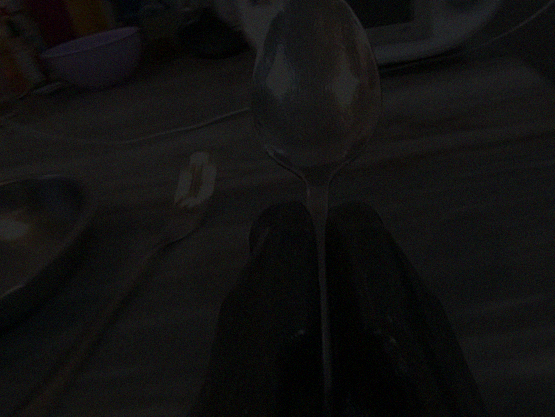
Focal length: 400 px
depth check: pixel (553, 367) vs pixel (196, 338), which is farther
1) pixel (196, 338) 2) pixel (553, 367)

1

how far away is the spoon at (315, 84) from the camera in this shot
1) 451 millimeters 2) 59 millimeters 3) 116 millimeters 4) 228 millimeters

3

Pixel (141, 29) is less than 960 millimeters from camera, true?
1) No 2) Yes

2

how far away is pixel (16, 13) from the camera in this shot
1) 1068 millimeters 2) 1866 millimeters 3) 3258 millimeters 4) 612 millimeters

4

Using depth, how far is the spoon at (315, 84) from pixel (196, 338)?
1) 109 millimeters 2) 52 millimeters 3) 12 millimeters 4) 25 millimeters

1

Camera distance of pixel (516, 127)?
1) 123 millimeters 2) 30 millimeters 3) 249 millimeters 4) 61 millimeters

3

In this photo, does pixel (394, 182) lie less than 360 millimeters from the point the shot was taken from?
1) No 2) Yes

2

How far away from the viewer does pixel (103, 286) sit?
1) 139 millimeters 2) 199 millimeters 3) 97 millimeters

2

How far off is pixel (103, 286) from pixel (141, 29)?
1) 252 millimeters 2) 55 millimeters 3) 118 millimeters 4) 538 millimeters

4

